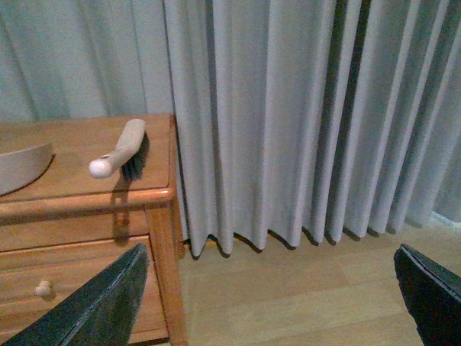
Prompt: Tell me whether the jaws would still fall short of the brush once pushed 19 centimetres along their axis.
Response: Yes

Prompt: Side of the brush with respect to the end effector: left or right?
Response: Left

